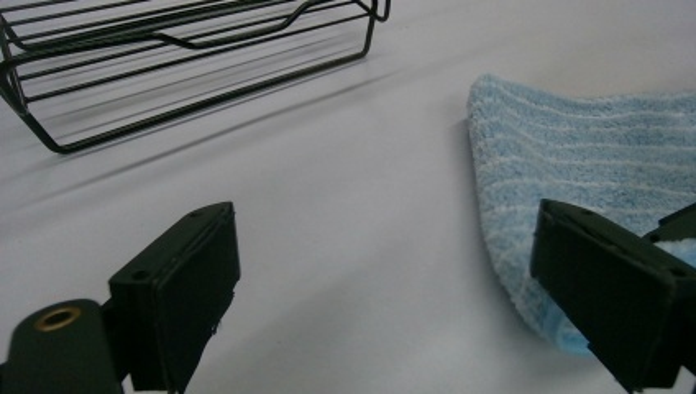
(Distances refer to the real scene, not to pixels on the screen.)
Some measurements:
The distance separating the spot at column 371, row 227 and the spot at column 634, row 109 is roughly 18.2cm.
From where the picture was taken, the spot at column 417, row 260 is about 16.3cm away.
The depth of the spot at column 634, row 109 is 21.5cm.
